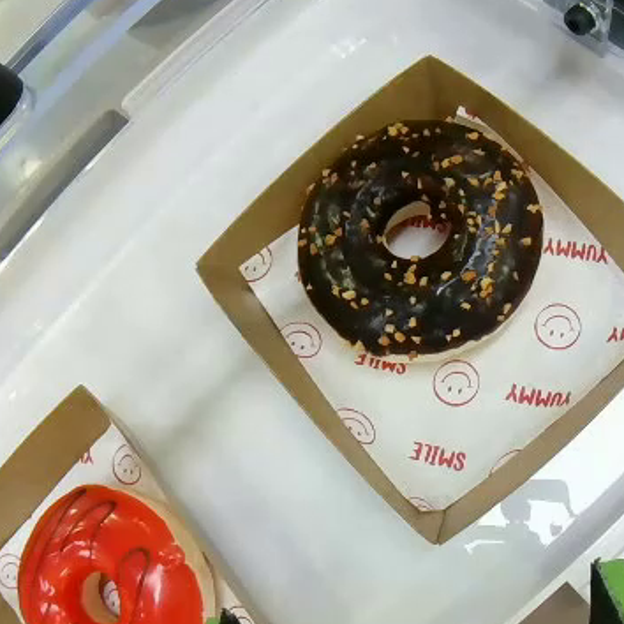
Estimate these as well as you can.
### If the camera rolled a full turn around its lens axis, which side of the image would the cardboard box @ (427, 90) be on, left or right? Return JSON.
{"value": "right"}

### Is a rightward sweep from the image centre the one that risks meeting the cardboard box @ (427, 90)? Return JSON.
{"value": "yes"}

